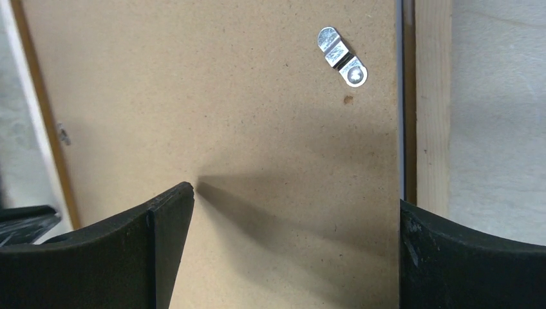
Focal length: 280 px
the brown backing board @ (201, 98) depth estimate:
0.144 m
the small metal clip @ (344, 61) major axis length:
0.025 m
